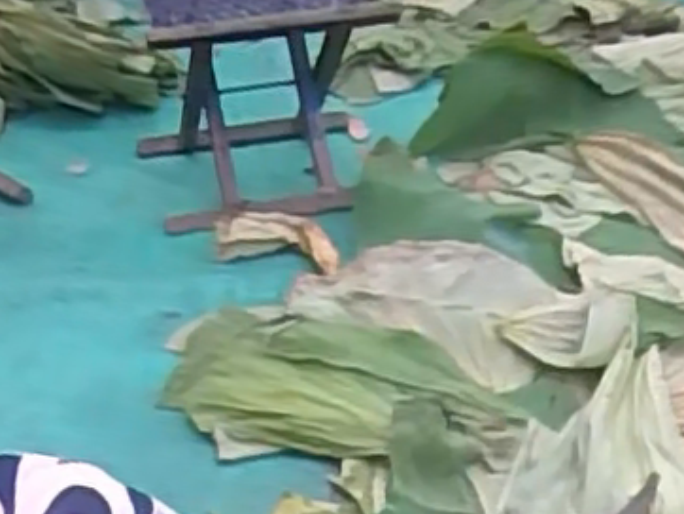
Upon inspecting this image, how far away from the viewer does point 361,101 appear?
196.2cm

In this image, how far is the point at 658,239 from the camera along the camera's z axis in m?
1.497

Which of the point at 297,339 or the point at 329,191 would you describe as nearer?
the point at 297,339

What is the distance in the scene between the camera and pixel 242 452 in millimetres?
1206

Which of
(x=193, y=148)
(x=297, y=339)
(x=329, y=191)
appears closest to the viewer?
(x=297, y=339)

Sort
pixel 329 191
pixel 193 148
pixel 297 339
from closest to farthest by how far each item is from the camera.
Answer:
pixel 297 339 → pixel 329 191 → pixel 193 148

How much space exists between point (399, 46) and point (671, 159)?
557 mm

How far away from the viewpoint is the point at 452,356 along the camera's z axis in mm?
1305

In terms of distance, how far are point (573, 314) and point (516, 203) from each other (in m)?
0.263

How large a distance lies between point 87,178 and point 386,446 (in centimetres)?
69.1

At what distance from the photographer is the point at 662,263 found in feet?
4.693

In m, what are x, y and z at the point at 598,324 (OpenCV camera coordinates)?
(0.263, 0.069, 1.294)

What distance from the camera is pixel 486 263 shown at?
1392 millimetres

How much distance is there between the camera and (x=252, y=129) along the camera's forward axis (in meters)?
1.759

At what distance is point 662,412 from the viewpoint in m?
1.193

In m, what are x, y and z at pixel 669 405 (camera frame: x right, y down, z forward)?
(0.311, 0.141, 1.199)

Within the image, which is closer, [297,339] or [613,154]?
[297,339]

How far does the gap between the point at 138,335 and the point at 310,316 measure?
18.9cm

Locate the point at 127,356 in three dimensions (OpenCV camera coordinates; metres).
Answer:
(-0.230, 0.106, 1.300)

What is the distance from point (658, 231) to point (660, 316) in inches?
9.85

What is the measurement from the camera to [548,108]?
1.746 meters

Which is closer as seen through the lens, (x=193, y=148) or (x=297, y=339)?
(x=297, y=339)

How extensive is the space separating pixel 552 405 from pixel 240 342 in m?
0.333
